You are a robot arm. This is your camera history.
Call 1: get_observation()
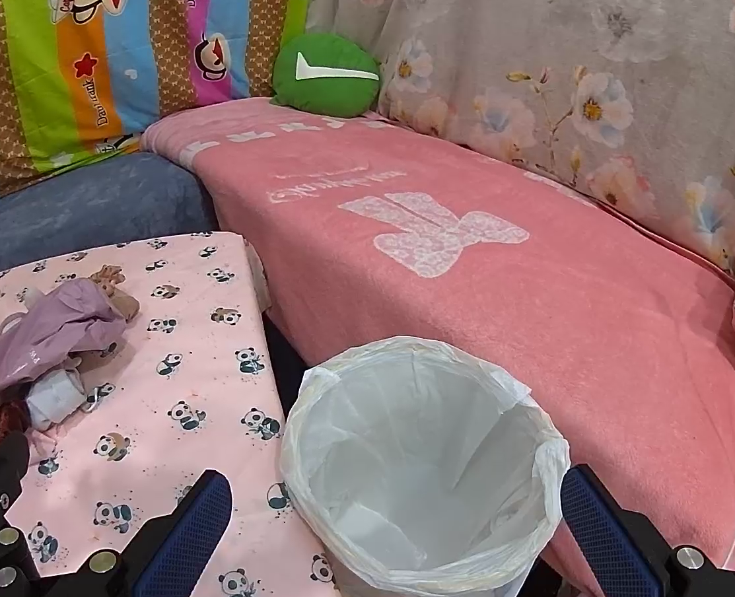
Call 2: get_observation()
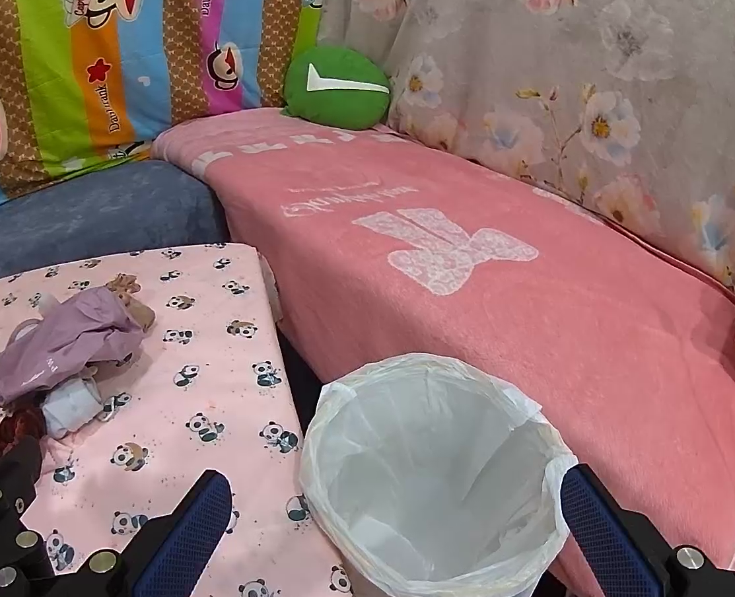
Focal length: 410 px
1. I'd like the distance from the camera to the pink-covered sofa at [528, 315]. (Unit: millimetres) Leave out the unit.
486
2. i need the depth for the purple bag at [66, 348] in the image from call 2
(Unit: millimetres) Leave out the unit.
300
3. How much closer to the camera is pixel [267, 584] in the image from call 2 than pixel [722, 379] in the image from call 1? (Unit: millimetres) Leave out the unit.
167
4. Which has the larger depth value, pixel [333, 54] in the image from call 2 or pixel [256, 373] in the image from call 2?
pixel [333, 54] in the image from call 2
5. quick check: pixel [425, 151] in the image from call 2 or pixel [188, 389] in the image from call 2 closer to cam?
pixel [188, 389] in the image from call 2
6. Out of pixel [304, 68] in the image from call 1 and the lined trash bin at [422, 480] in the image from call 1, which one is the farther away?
pixel [304, 68] in the image from call 1
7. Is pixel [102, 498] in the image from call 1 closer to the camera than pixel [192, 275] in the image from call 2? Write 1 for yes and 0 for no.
1
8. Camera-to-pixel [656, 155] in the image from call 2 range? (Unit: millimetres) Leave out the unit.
701
